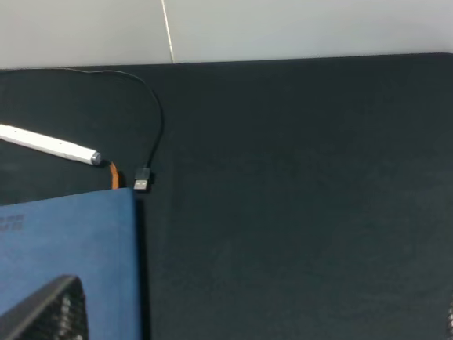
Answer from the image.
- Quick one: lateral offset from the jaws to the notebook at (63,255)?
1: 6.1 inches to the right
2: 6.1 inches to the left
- 2: 6.1 inches to the left
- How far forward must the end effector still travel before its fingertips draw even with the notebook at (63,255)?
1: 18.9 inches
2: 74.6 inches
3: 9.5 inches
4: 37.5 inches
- 3: 9.5 inches
